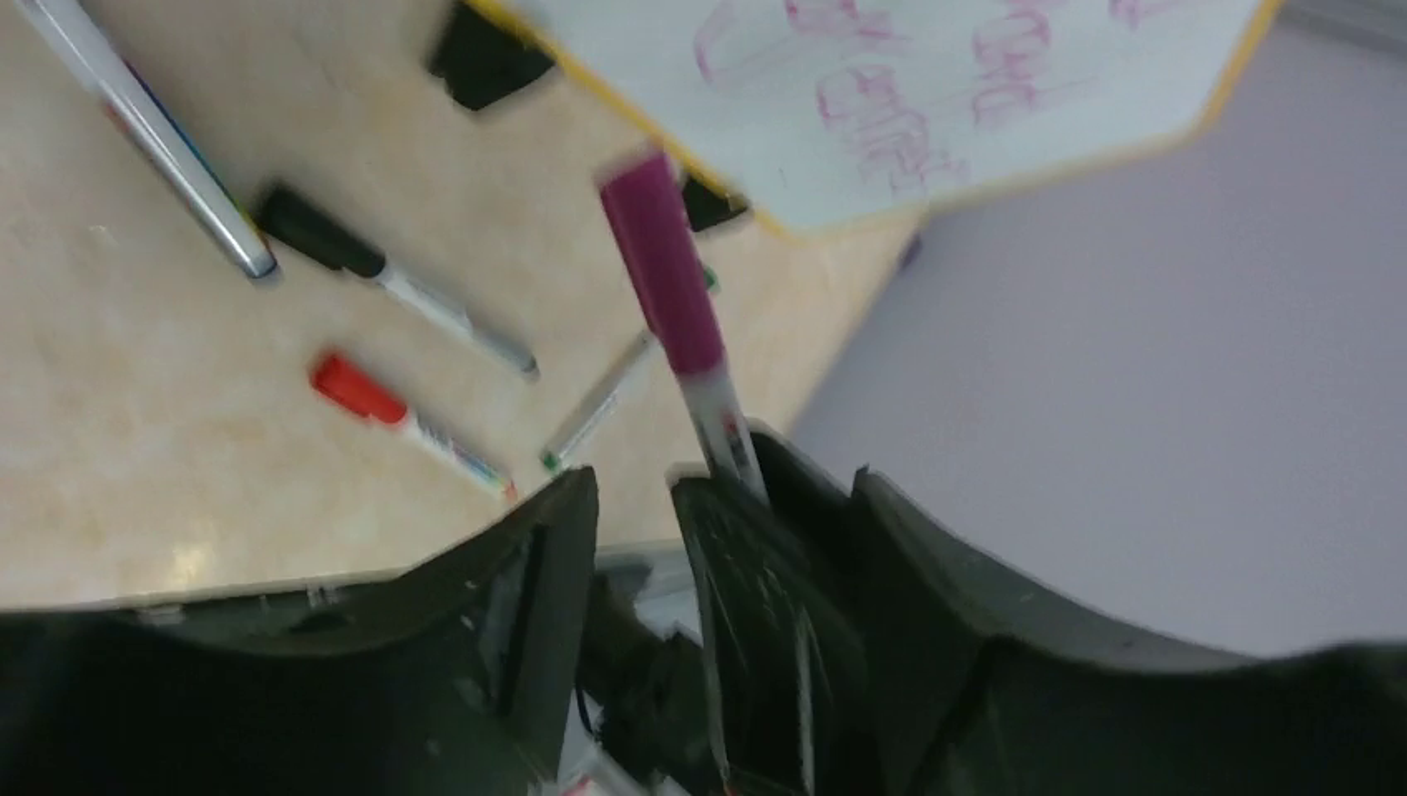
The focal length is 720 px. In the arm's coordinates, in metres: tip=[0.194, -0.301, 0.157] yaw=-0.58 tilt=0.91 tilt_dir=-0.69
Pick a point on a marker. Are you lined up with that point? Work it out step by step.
Marker: pixel (226, 214)
Where the gripper would land if lowered vertically: (715, 491)
Offset right in the picture ~ -0.021 m
Offset up in the picture ~ 0.015 m
Picture right, in the arm's axes = (cos(yaw), sin(yaw)) = (cos(-0.58), sin(-0.58)) = (0.836, -0.548)
Picture up, in the arm's axes = (-sin(yaw), cos(yaw)) = (0.548, 0.836)
Move = offset right * picture right + offset up * picture up = -0.021 * (0.836, -0.548) + 0.015 * (0.548, 0.836) = (-0.009, 0.024) m
New position = tip + move = (0.194, -0.301) + (-0.009, 0.024) = (0.185, -0.277) m
Distance to move = sqrt((-0.009)**2 + 0.024**2) = 0.026 m
Lined up (within 0.02 m)? 0.026 >= 0.02, so no
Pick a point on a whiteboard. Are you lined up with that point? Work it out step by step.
Whiteboard: pixel (851, 108)
Where the gripper would land if lowered vertically: (715, 491)
Offset right in the picture ~ 0.170 m
Offset up in the picture ~ -0.025 m, after correcting for the viewing angle (in raw pixels, the point is above the landing spot)
Picture right, in the arm's axes = (cos(yaw), sin(yaw)) = (cos(-0.58), sin(-0.58)) = (0.836, -0.548)
Picture up, in the arm's axes = (-sin(yaw), cos(yaw)) = (0.548, 0.836)
Move = offset right * picture right + offset up * picture up = 0.170 * (0.836, -0.548) + (-0.025) * (0.548, 0.836) = (0.128, -0.114) m
New position = tip + move = (0.194, -0.301) + (0.128, -0.114) = (0.322, -0.415) m
Distance to move = sqrt(0.128**2 + (-0.114)**2) = 0.171 m
Lined up (within 0.02 m)? 0.171 >= 0.02, so no
